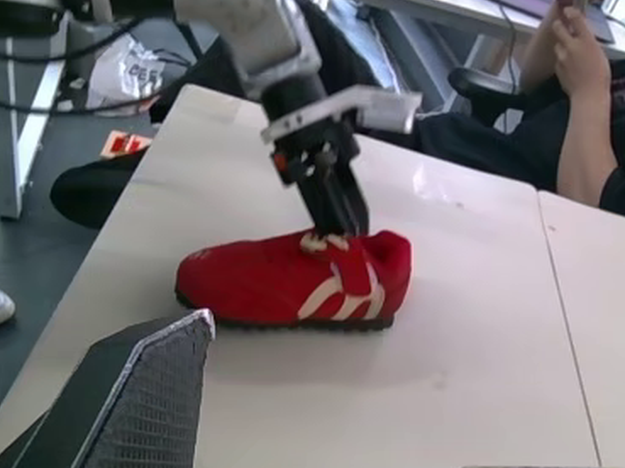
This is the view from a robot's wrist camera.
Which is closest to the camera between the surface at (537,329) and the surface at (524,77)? surface at (537,329)
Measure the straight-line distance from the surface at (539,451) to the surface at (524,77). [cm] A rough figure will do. 94
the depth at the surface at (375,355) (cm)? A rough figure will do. 48
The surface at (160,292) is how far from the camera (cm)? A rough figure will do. 48
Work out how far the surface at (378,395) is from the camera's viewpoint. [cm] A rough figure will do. 45
